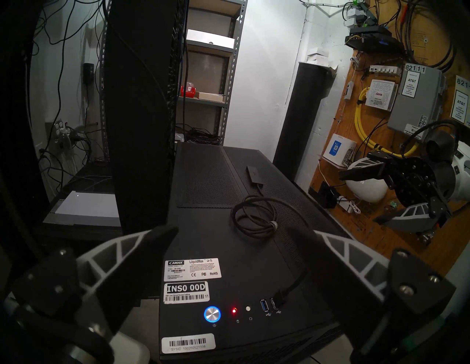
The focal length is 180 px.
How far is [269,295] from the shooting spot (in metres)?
0.21

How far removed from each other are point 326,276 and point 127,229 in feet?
1.94

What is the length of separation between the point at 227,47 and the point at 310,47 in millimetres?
851

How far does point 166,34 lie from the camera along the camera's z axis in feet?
1.02

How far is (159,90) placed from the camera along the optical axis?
0.36 metres

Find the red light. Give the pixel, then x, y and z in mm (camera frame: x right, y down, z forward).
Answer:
[234,311], at (1, 145, 183)

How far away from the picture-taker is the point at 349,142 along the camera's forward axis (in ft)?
3.87

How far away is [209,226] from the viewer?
29.6 centimetres

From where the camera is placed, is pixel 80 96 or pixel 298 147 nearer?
pixel 80 96

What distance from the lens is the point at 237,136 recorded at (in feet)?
6.03

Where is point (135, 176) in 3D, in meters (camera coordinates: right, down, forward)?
(-0.254, -0.008, 0.444)

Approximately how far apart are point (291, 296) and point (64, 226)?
87.6cm

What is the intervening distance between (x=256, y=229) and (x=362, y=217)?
1.18 metres

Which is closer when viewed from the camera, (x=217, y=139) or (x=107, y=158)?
(x=107, y=158)

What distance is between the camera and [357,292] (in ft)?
0.18

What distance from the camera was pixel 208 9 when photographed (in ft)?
3.98

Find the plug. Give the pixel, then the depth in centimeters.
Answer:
[278, 300], 19.3 centimeters

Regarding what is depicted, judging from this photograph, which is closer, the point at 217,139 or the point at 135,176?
the point at 135,176

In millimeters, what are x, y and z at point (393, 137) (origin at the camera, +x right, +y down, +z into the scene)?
(935, -250, 904)
